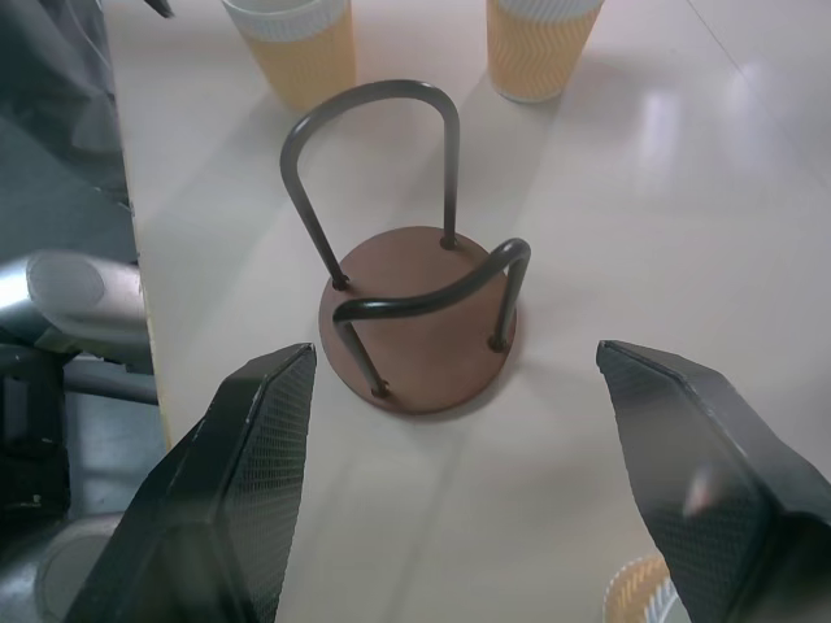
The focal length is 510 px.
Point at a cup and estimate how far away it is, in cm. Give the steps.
Location: (538, 38)
Edge pixels: (488, 51), (581, 51)
Size in pixels = 581 - 488 = 93 px
Real size ~ 5.3 cm
Distance from the camera = focal length * real size / size in pixels = 510 * 5.3 / 93 = 29.1 cm
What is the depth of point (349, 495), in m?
0.25
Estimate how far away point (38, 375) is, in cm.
37.2
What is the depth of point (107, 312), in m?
0.43
